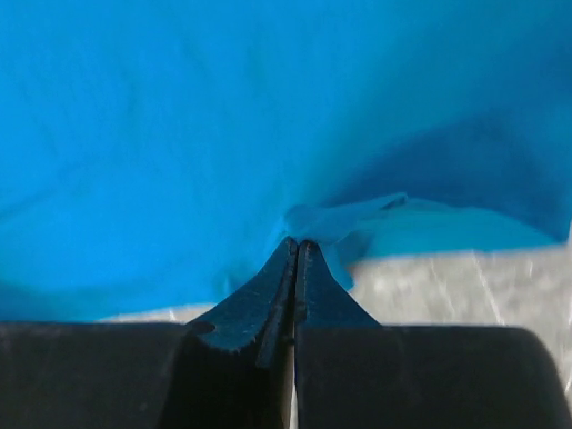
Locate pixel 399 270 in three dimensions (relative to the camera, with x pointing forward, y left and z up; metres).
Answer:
(0.252, -0.066, -0.033)

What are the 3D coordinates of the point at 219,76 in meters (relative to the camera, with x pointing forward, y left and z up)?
(0.227, 0.035, 0.072)

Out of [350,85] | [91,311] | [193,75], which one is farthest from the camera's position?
[91,311]

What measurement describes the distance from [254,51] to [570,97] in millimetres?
150

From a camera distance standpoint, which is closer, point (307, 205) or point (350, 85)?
point (350, 85)

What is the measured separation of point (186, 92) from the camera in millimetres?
237

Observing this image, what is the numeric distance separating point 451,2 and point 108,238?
24.9 cm

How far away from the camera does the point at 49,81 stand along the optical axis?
25.8 cm

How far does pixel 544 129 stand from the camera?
0.194 meters

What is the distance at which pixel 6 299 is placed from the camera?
1.167 ft

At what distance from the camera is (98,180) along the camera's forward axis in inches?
11.00

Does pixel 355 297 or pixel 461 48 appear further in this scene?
pixel 355 297

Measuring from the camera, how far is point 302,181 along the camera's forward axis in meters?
0.244

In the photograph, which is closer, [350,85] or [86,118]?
[350,85]

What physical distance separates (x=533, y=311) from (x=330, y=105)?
0.163 m

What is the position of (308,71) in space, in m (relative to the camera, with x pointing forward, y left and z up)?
(0.213, -0.011, 0.071)

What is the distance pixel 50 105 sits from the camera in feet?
0.869

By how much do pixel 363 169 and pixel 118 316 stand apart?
0.218 metres

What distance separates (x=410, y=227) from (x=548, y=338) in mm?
106

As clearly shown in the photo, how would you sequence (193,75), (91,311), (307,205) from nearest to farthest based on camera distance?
(193,75), (307,205), (91,311)

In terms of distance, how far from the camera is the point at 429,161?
220 mm

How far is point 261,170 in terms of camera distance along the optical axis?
24.5 cm

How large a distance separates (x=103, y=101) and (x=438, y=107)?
185mm
